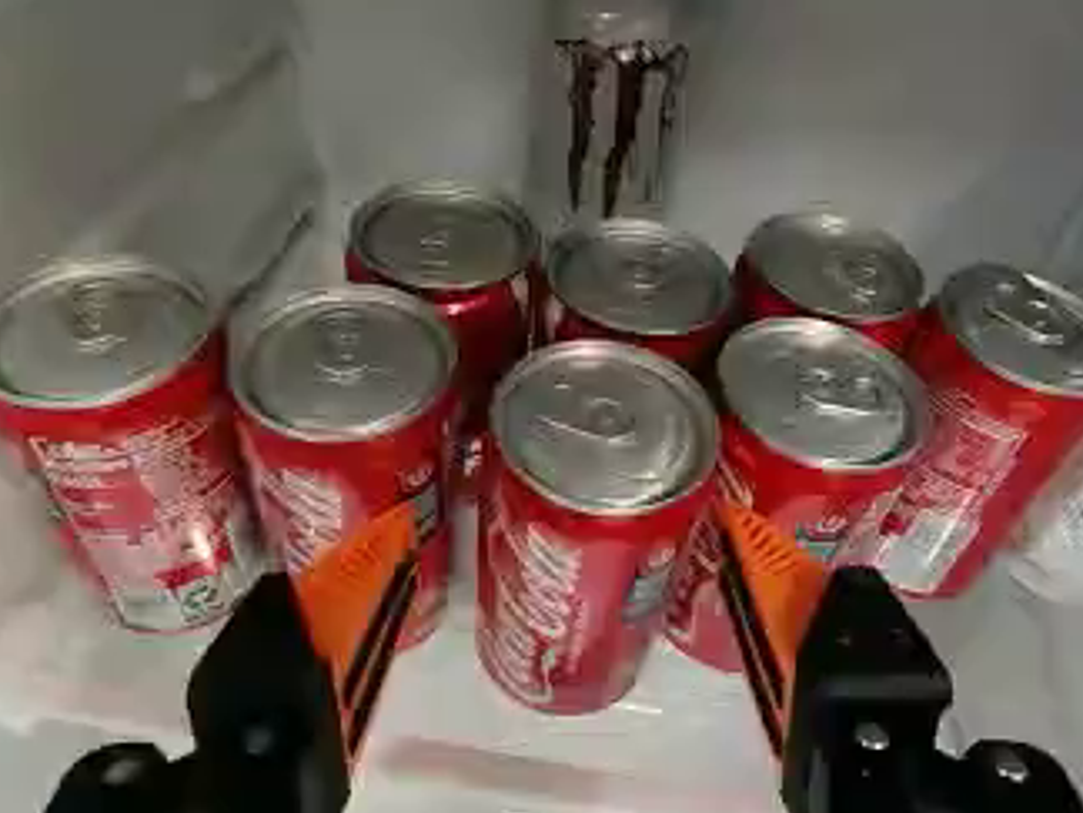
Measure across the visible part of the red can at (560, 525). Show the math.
Actual size ≈ 4.8 cm
Opposite edges: (485, 519), (688, 537)
Size in pixels = √((688 − 485)² + (537 − 519)²) = 204 px
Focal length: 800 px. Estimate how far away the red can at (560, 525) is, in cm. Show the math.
Distance = focal length × actual size ÷ size in pixels = 800 × 4.8 ÷ 204 = 18.8 cm
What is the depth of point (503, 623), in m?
0.215
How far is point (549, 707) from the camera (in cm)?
23.5
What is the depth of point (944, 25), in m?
0.326
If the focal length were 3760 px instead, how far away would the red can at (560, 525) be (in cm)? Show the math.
Distance = focal length × actual size ÷ size in pixels = 3760 × 4.8 ÷ 204 = 88.5 cm
